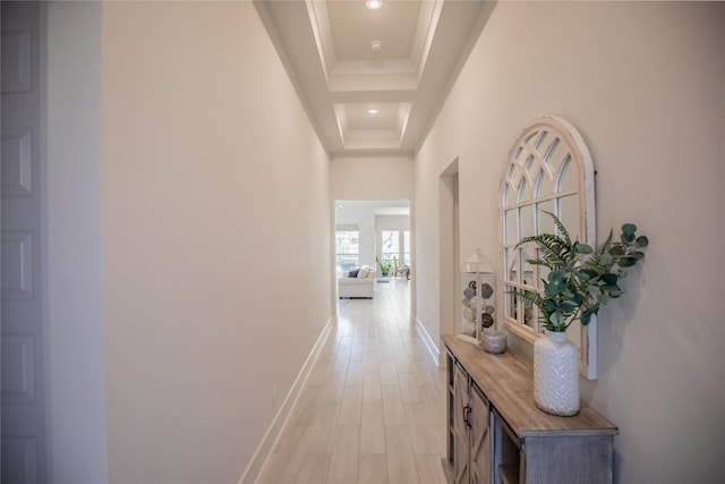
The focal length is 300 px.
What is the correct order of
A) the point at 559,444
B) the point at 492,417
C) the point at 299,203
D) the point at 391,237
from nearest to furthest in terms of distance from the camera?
1. the point at 559,444
2. the point at 492,417
3. the point at 299,203
4. the point at 391,237

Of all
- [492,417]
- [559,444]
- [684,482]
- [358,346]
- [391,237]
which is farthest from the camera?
[391,237]

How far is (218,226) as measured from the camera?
4.76 feet

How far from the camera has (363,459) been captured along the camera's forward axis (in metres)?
2.06

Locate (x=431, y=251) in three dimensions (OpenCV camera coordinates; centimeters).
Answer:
(92, 12, 402)

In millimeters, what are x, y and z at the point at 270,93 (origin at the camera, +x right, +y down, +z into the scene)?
(-684, -1100, 2229)

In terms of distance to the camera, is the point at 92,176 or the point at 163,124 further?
the point at 163,124

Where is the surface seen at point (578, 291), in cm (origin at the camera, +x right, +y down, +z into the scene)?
(69, 16, 96)

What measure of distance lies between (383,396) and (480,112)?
2.60m

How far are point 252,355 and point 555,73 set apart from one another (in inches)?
83.2

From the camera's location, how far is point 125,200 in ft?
2.95

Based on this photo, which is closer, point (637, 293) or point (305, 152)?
point (637, 293)

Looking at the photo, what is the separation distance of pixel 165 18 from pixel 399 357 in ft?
12.4

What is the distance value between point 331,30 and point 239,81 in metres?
1.44

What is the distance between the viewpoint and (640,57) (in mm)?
869

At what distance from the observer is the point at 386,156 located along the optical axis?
5.44m

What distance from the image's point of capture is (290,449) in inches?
84.7

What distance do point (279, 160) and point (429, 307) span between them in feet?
9.00

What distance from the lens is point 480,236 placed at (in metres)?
2.17

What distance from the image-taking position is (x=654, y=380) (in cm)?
84

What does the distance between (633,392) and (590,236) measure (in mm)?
494

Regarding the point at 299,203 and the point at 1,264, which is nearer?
the point at 1,264

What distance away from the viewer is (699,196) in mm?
736
